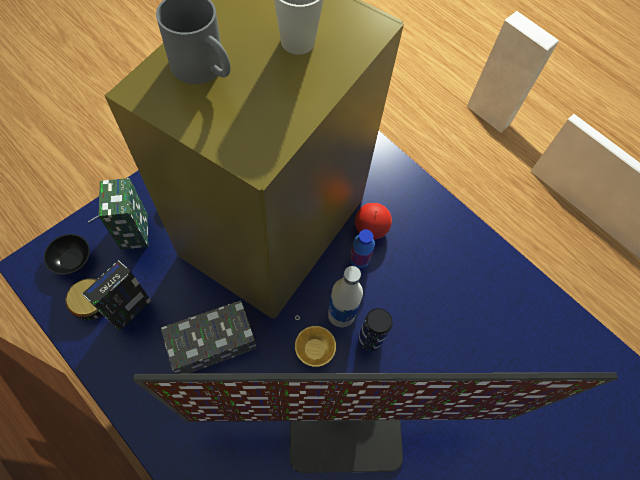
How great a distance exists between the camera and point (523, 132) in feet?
7.73

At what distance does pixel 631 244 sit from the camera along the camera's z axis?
209.6 centimetres

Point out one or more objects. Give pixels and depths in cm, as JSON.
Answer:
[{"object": "box", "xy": [117, 295], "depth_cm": 104.0}]

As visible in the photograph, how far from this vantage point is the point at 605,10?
8.909ft

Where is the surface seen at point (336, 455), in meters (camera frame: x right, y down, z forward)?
(0.032, 0.416, 1.046)

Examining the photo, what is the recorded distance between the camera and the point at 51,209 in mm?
2083

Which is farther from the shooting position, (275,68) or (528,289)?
(528,289)

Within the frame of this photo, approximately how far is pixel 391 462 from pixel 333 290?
0.35 m

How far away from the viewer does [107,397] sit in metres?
1.08

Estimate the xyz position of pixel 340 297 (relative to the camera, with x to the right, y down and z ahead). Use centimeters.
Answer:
(3.9, 11.0, 103.3)

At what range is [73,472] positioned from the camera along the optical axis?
1139mm

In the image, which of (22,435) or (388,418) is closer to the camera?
(388,418)

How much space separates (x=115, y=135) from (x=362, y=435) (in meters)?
1.71

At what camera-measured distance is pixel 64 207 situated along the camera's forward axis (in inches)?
82.28

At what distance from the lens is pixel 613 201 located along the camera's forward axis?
2.03 meters

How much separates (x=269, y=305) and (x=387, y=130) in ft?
4.67

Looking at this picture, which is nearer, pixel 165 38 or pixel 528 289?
pixel 165 38

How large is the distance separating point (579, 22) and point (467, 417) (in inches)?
95.48
